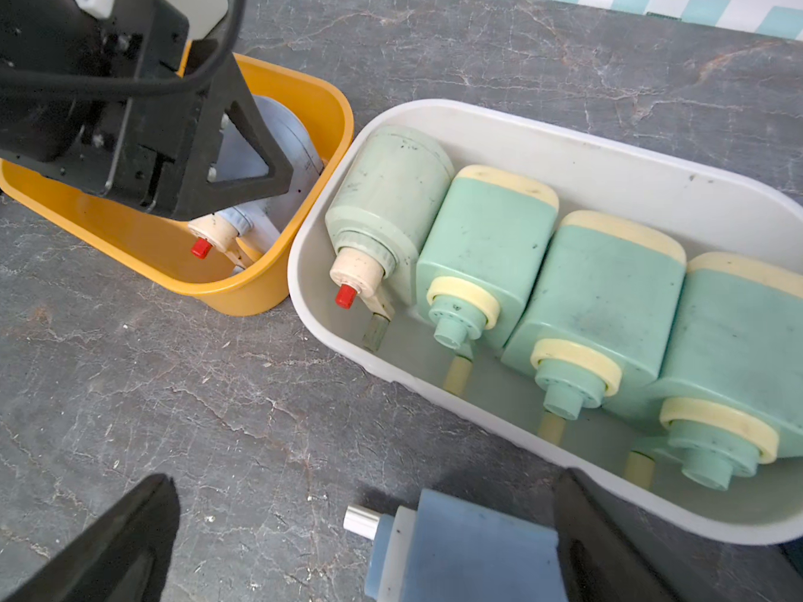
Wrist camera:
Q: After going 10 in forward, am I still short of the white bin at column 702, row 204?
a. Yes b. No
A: b. No
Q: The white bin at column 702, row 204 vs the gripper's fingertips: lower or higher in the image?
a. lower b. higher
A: b. higher
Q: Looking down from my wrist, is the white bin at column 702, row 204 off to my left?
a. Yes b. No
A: b. No
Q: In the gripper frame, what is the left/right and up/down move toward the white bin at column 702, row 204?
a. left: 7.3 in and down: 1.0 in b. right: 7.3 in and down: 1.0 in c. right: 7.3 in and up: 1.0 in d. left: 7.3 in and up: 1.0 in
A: c. right: 7.3 in and up: 1.0 in
